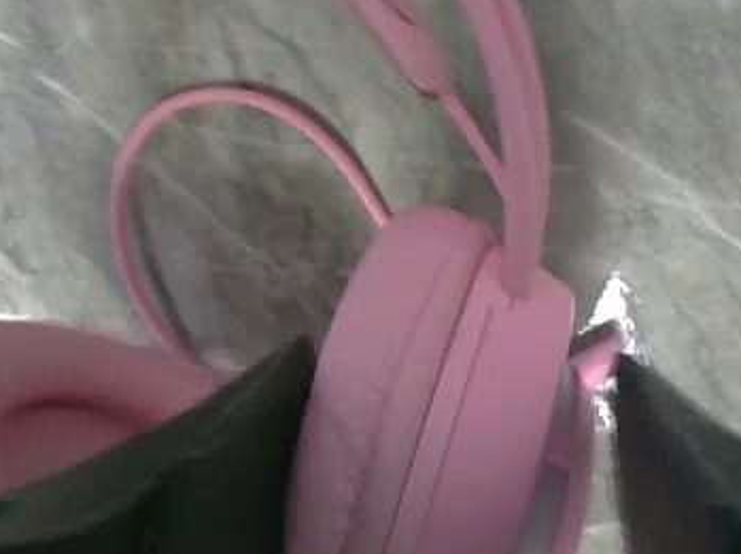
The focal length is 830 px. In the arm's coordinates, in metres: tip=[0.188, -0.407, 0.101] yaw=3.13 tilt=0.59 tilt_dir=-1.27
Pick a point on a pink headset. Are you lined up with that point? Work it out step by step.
Pink headset: pixel (442, 480)
Going straight down, the gripper lands at: (465, 367)
Gap right in the picture ≈ 0.004 m
Gap up in the picture ≈ -0.004 m
Picture right, in the arm's axes = (cos(yaw), sin(yaw)) = (cos(3.13), sin(3.13)) = (-1.000, 0.012)
Picture up, in the arm's axes = (-sin(yaw), cos(yaw)) = (-0.012, -1.000)
Move = gap right * picture right + gap up * picture up = 0.004 * (-1.000, 0.012) + (-0.004) * (-0.012, -1.000) = (-0.004, 0.004) m
Target = tip + move = (0.188, -0.407) + (-0.004, 0.004) = (0.184, -0.403) m
Distance to move = sqrt((-0.004)^2 + 0.004^2) = 0.006 m
Lined up (within 0.02 m)? 0.006 < 0.02, so yes
